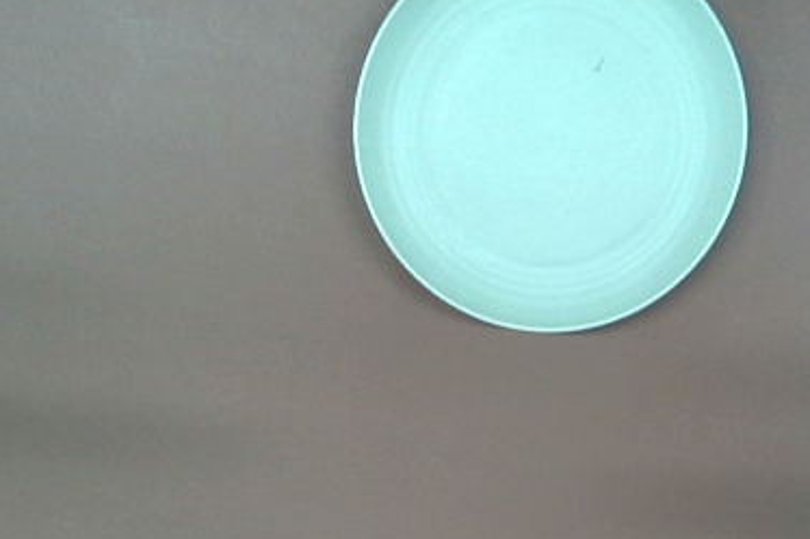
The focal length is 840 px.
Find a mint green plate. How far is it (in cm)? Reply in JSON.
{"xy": [553, 109], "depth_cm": 49.5}
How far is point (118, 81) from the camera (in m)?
0.501
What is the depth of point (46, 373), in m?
0.548
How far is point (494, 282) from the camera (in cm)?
51.3
